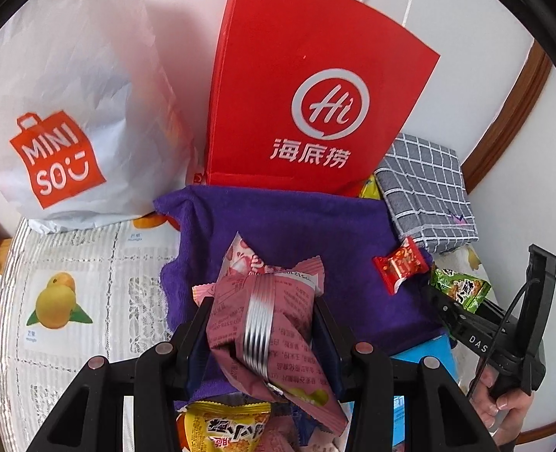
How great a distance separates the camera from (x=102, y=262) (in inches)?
7.89

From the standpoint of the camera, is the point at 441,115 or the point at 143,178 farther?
the point at 441,115

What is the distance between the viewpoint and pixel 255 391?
0.072 metres

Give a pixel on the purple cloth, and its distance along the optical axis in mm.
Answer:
(290, 222), 298 mm

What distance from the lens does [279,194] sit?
0.941ft

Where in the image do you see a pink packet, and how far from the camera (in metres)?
(267, 322), 0.078 metres

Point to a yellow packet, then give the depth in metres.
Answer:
[225, 434], 0.113 metres

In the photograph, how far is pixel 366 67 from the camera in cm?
18.0

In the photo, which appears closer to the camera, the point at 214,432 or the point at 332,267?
the point at 214,432

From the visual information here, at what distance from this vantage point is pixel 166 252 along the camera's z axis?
0.761 ft

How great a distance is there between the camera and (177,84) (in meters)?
0.250

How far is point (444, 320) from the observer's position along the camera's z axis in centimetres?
18.3

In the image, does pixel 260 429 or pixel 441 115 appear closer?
pixel 260 429

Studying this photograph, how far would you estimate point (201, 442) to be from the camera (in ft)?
0.341

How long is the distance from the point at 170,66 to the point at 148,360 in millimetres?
312

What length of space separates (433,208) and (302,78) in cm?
32.3

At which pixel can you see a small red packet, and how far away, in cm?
[400, 264], 27.9 cm

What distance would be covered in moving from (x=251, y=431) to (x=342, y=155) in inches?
11.43

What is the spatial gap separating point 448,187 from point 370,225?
0.920ft

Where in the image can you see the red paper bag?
(306,91)

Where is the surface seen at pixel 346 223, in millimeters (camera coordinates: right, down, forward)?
(98, -4, 327)

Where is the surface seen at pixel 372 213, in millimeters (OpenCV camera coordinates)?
(142, -20, 336)
